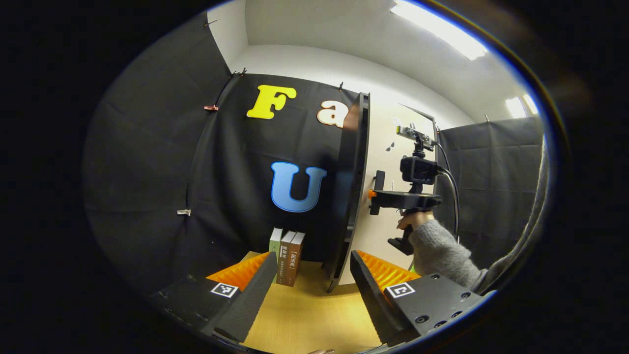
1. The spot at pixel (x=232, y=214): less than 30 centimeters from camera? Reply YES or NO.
NO
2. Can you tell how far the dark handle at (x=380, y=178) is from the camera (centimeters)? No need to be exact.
50 centimeters
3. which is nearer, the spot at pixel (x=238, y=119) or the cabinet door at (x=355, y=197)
The cabinet door at (x=355, y=197)
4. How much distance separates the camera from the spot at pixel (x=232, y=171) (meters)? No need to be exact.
0.81 meters
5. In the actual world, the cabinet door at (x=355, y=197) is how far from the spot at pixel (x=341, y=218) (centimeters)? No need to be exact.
11 centimeters
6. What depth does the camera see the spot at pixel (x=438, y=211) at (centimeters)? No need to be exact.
107 centimeters
